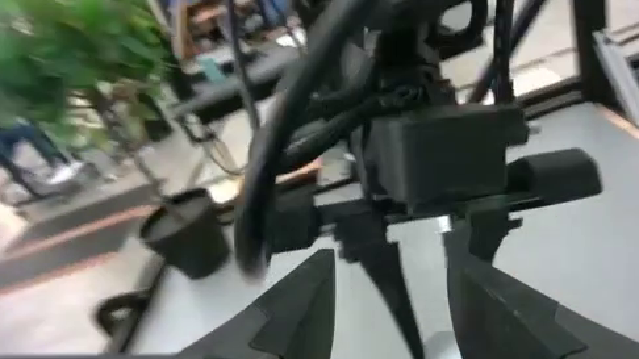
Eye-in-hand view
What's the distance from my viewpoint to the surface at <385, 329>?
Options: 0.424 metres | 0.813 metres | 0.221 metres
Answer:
0.424 metres
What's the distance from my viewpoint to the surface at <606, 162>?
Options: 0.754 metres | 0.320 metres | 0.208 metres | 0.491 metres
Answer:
0.491 metres
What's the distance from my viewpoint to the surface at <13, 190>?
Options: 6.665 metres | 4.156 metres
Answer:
4.156 metres
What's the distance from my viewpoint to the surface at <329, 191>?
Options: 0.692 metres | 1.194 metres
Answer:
0.692 metres
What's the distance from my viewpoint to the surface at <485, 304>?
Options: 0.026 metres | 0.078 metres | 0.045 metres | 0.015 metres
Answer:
0.078 metres
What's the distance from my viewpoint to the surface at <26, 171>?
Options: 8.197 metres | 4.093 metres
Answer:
4.093 metres
